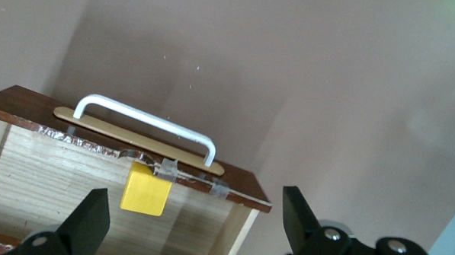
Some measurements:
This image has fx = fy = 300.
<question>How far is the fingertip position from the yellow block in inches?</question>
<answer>~7.5 inches</answer>
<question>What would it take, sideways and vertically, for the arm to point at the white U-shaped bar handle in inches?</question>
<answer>4.4 inches to the left and 1.0 inches up</answer>
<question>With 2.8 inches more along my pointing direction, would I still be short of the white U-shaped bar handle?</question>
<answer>yep</answer>
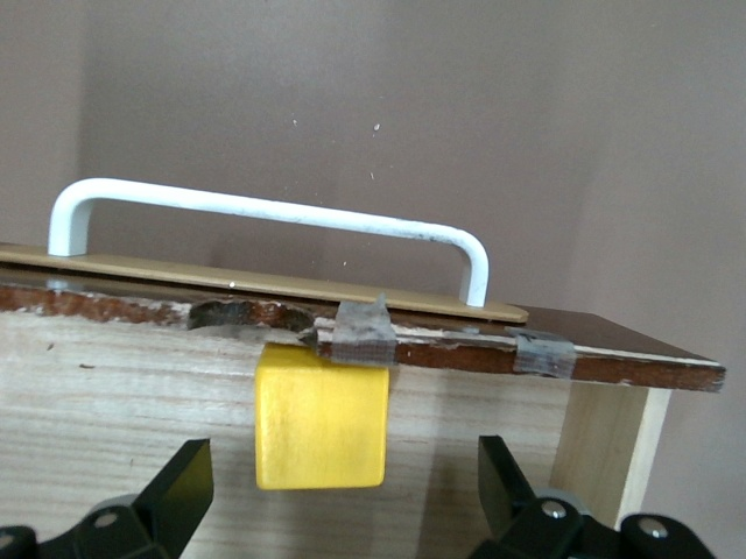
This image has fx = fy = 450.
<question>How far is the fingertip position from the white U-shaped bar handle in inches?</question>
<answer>~5.1 inches</answer>
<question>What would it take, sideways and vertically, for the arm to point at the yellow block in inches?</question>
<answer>0.3 inches to the left and 0.5 inches up</answer>
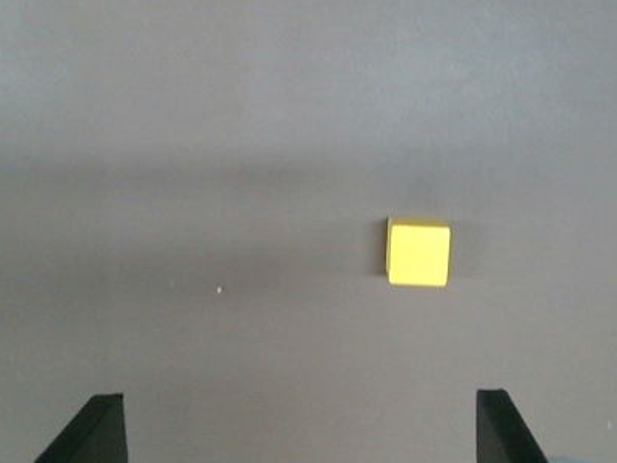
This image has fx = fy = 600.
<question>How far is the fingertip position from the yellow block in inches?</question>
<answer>~13.5 inches</answer>
